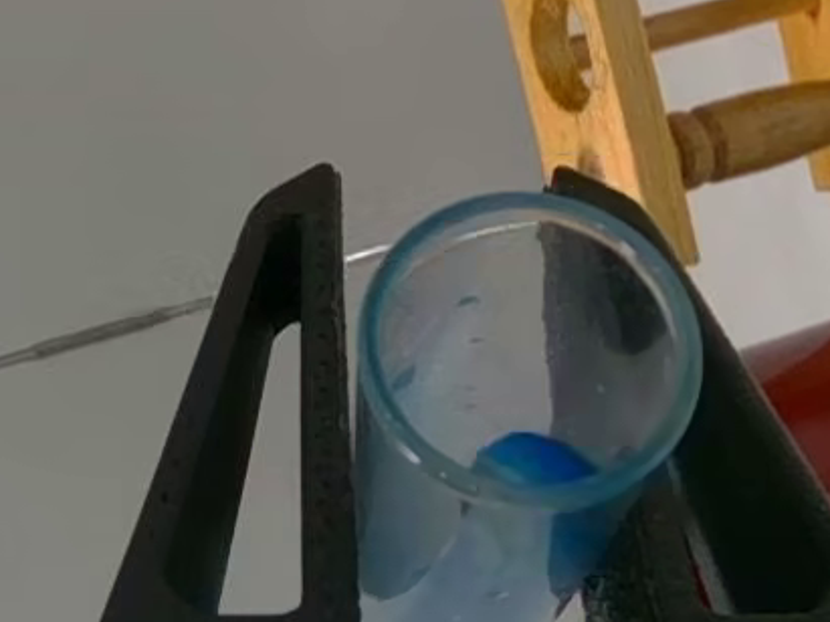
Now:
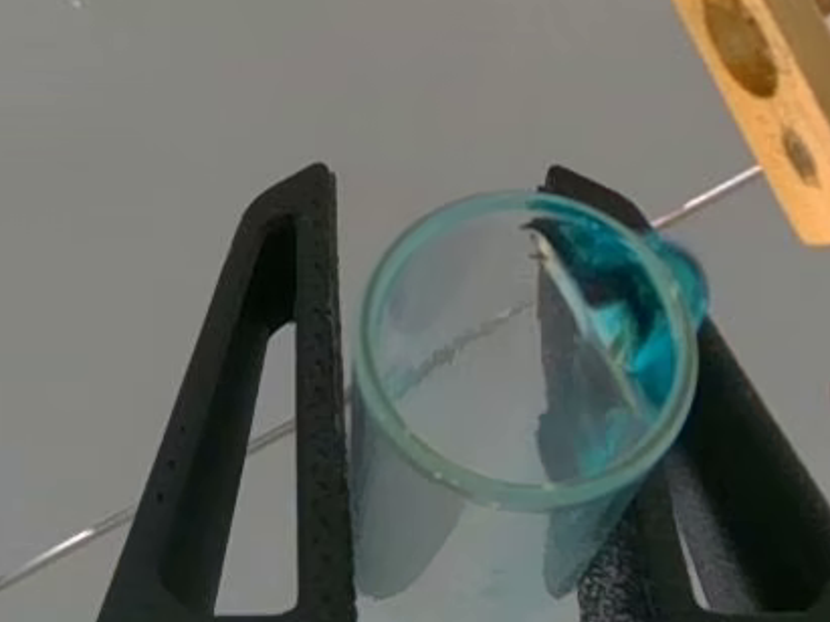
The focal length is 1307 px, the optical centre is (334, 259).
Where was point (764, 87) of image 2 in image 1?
[573, 103]
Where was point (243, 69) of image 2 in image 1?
out of view
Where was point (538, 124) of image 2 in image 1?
[321, 112]
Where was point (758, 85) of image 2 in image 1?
[567, 99]
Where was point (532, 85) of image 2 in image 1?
[323, 72]
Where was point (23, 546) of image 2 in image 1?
out of view
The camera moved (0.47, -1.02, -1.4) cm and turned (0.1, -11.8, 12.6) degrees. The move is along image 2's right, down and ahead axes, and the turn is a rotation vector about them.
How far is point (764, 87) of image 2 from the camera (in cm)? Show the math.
Same point in image 1: (573, 103)
Lens distortion: small
Without the rotation = (573, 103) rotated by (-0.1, 11.8, -12.6) degrees = (821, 14)
Shift in y = 14 − 87 = -73 px
Pixels from centre = 14 − 259 = -245 px
Depth = (focal length × move down − pixels from centre × move ahead) / shift = (1307 × (-1.02) − (-245) × (-1.4)) / (-73) = (-1333.14 − 343) / (-73) = -1676.14 / (-73) = 23.0 cm
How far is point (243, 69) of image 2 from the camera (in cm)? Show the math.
Same point in image 1: out of view, so can't triangulate
Depth ≈ 43.1 cm
